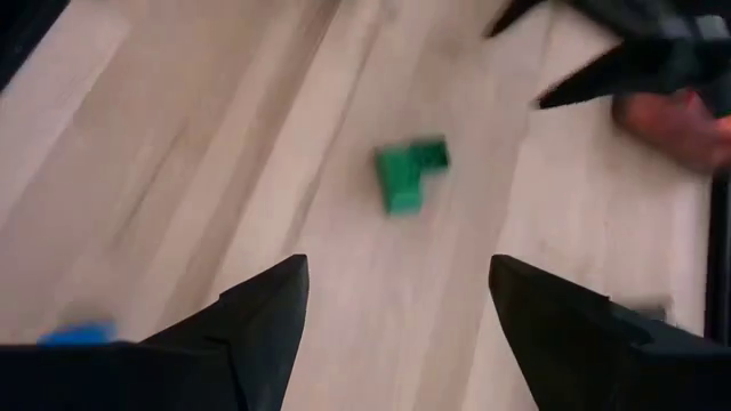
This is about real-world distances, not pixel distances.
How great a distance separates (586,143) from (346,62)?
304mm

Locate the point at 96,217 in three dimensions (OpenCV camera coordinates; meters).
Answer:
(-0.198, 0.007, 0.266)

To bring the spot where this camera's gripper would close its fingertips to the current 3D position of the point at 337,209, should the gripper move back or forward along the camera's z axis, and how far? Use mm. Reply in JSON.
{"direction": "forward", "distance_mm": 218}

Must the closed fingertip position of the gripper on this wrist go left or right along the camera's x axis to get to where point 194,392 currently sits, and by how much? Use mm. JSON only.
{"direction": "left", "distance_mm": 33}

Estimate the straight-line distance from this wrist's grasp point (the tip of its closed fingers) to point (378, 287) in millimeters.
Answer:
223

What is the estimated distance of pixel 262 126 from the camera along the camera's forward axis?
12.58 inches

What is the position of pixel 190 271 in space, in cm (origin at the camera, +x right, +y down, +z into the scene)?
(-13.6, 4.9, 28.0)

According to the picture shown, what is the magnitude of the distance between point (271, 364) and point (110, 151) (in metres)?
0.28

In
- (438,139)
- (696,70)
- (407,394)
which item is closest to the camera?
(696,70)

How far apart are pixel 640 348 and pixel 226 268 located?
0.28m

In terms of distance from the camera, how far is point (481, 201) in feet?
1.24

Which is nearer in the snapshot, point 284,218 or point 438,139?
point 284,218

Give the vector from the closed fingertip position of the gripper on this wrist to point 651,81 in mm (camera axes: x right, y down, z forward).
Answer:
(161, -94, 111)

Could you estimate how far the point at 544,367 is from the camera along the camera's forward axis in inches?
3.17

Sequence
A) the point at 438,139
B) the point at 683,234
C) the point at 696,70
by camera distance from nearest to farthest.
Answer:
the point at 696,70 < the point at 438,139 < the point at 683,234

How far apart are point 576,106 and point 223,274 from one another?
0.44m

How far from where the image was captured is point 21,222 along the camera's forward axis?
250mm

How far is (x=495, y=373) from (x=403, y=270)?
133 millimetres

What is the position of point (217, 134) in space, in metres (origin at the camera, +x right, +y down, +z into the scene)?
(-0.125, -0.061, 0.305)

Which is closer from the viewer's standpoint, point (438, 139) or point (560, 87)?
point (560, 87)

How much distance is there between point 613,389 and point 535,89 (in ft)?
1.43

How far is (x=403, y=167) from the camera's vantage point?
335 mm

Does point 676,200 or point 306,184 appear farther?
point 676,200

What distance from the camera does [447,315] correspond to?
34.2 cm

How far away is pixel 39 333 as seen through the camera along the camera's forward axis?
0.24 m

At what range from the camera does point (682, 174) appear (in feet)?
1.61

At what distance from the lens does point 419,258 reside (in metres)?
0.34
